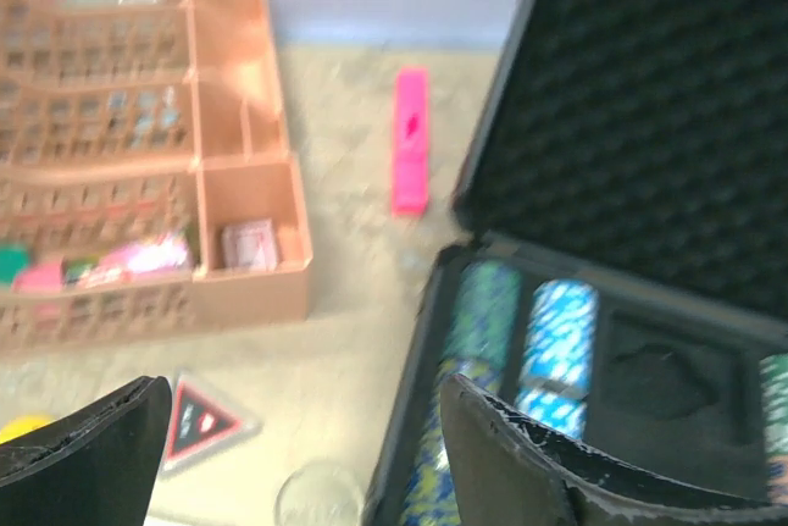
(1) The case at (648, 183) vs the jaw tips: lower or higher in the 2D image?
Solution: higher
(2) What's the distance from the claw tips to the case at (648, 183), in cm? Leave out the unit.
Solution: 32.8
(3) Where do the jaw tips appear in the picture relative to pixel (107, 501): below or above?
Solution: above
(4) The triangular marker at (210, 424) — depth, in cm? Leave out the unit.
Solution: 35.0
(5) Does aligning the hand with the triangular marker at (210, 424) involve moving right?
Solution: no
